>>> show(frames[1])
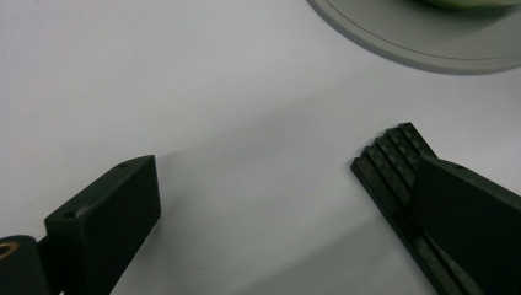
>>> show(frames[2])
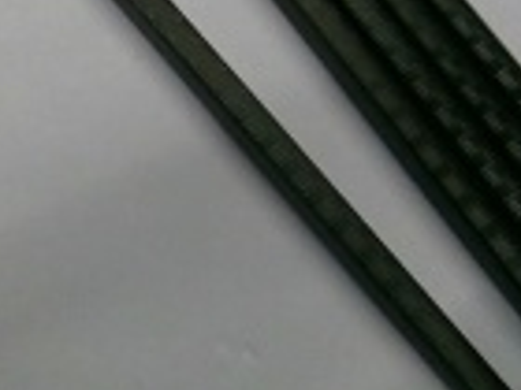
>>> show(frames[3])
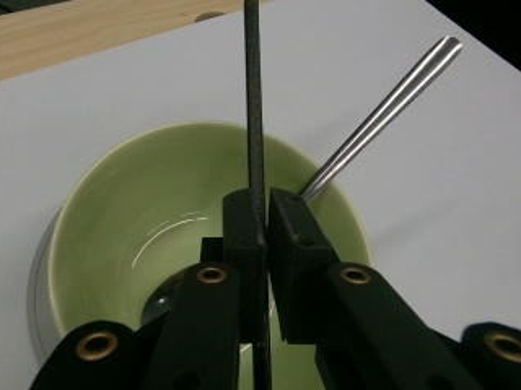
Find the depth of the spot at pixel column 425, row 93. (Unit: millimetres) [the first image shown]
around 123 millimetres

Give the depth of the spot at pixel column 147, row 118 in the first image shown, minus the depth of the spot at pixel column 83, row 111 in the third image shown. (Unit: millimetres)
-111 millimetres

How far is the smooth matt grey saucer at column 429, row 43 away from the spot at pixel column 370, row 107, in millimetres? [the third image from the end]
around 47 millimetres

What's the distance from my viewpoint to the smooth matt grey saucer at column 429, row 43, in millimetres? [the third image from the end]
around 129 millimetres

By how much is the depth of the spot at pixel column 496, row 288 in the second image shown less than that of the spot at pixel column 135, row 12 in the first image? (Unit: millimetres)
24 millimetres

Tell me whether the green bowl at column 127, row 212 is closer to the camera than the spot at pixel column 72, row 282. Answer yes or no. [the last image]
no

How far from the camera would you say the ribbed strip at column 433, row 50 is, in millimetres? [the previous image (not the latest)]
around 122 millimetres

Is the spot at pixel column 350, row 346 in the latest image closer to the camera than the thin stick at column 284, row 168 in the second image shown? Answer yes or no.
yes

